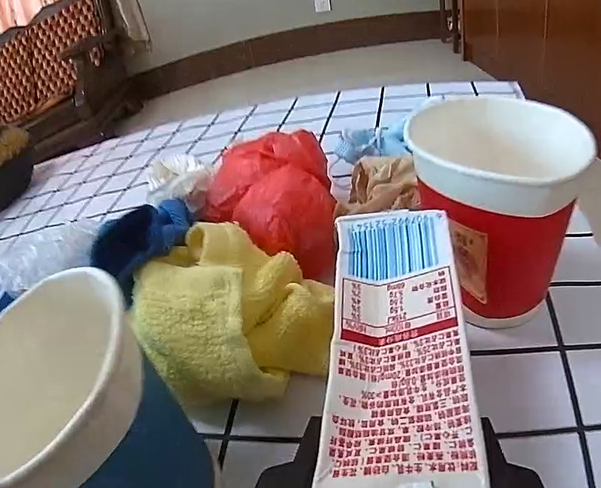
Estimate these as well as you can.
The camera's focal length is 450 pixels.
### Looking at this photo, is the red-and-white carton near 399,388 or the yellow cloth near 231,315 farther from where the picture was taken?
the yellow cloth

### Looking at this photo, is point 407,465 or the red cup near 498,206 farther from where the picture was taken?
the red cup near 498,206

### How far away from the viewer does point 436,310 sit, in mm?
105 millimetres

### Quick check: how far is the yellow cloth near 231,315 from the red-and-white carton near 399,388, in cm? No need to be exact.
7 centimetres

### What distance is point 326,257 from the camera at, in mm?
209 millimetres

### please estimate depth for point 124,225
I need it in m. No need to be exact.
0.16 metres

